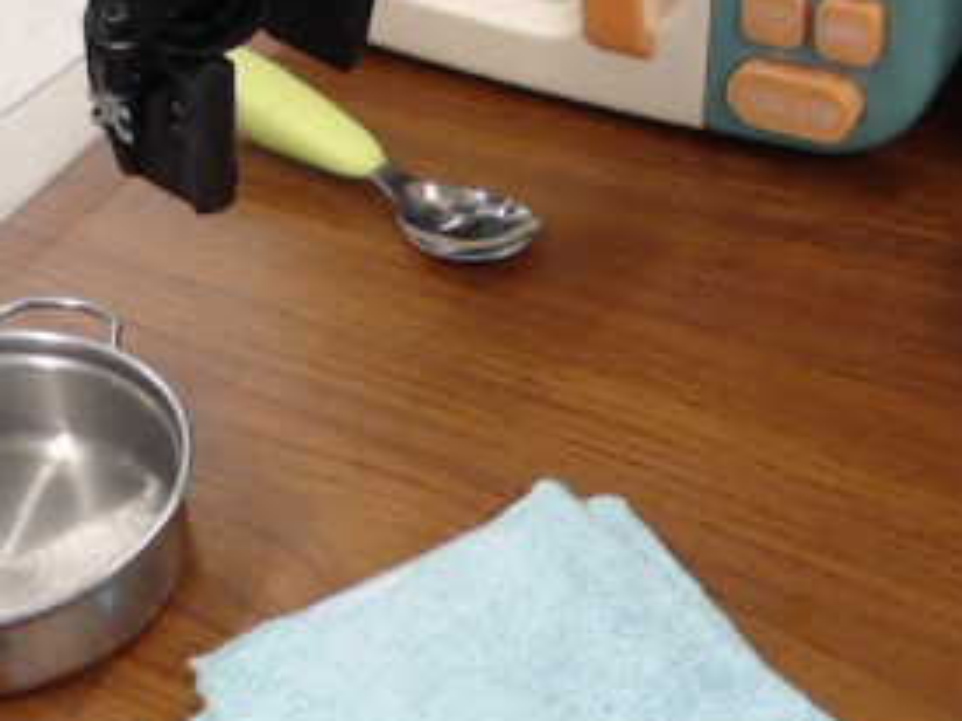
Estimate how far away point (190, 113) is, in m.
0.440
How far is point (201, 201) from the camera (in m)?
0.471
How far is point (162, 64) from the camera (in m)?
0.433
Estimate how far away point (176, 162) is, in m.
0.472
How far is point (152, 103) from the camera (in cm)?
44.0
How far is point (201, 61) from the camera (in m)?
0.439
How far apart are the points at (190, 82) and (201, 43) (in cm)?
1.6
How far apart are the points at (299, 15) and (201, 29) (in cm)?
6.1
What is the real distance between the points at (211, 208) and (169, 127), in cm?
3.1
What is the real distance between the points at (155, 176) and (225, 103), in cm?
3.8
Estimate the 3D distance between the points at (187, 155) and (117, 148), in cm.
2.6
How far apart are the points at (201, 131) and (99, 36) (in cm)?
3.3
